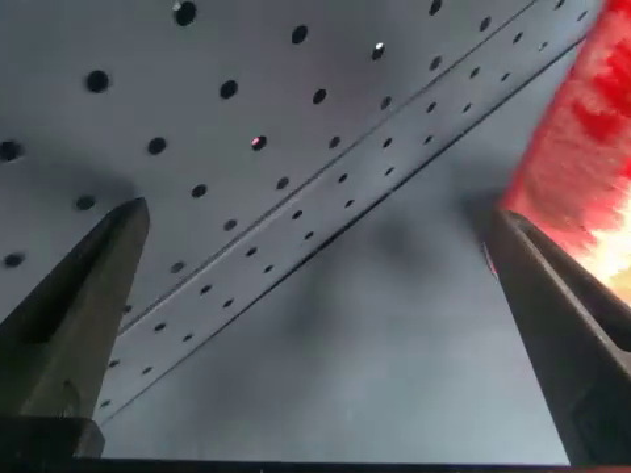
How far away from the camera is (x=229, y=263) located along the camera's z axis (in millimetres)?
173

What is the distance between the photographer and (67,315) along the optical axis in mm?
79

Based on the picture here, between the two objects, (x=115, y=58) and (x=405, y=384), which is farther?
(x=405, y=384)

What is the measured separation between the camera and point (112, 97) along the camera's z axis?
0.315ft

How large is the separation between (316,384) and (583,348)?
4.89 inches

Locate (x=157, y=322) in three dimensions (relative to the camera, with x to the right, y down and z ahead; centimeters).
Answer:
(-6.4, 3.5, 16.9)

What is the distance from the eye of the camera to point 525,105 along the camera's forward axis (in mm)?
229

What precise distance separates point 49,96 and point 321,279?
5.71 inches

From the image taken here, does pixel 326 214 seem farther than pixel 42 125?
Yes

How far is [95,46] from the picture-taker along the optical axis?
0.09m

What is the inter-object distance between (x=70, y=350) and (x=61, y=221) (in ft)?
0.15

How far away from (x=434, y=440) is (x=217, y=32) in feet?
0.55

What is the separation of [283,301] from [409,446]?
8.2 cm

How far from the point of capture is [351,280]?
20.7 centimetres

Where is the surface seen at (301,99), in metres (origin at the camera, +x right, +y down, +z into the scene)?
(-0.004, -0.043, 0.135)

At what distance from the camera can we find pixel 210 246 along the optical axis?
158mm

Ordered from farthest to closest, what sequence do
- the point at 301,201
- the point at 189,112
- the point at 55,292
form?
the point at 301,201, the point at 189,112, the point at 55,292

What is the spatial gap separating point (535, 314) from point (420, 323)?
0.310ft

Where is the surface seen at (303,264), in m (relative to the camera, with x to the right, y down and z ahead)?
(-0.006, 0.014, 0.214)

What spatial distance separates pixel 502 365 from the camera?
0.18 m

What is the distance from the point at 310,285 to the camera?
8.22 inches

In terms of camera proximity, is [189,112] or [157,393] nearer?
[189,112]

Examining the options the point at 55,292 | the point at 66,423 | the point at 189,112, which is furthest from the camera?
the point at 189,112
